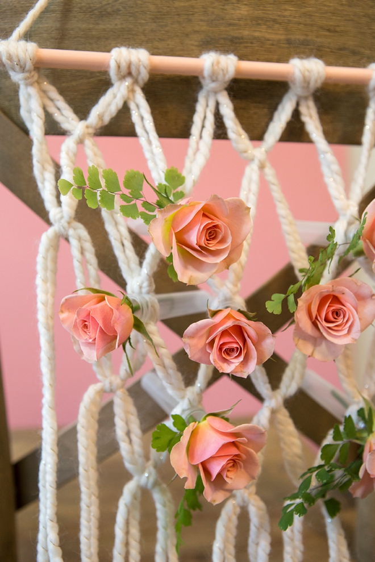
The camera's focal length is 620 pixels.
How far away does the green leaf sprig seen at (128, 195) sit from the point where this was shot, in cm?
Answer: 35.5 cm
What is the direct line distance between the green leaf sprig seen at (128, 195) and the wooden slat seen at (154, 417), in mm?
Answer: 175 mm
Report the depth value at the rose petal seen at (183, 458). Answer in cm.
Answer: 33.3 cm
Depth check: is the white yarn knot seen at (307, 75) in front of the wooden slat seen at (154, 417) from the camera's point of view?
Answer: yes
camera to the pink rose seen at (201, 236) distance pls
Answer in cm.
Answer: 32.2 cm
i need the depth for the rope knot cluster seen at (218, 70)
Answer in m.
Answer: 0.381 m
